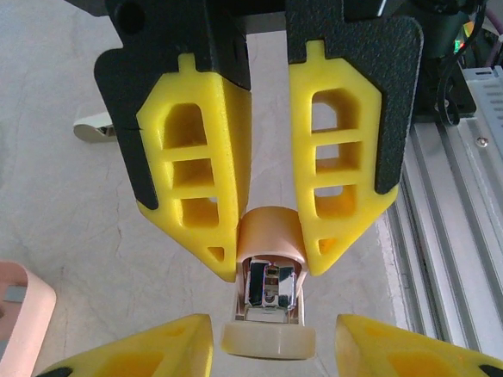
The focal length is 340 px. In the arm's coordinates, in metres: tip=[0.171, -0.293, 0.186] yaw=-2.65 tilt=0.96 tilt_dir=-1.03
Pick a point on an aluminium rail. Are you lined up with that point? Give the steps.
Aluminium rail: pixel (465, 220)
Spot straight below the gripper: (273, 331)
Gap right in the image ≈ 0.157 m
Gap up in the image ≈ 0.112 m
Image right, in the arm's axes = (cos(yaw), sin(yaw)) = (cos(-2.65), sin(-2.65)) = (-0.882, -0.472)
Image up, in the arm's axes = (-sin(yaw), cos(yaw)) = (0.472, -0.882)
Move = gap right × image right + gap up × image up = 0.157 × (-0.882, -0.472) + 0.112 × (0.472, -0.882) = (-0.086, -0.173) m
Target = tip + move = (0.171, -0.293) + (-0.086, -0.173) = (0.085, -0.466) m
Distance to move = √((-0.086)² + (-0.173)²) = 0.193 m
Lined up (within 0.02 m)? 0.193 ≥ 0.02, so no
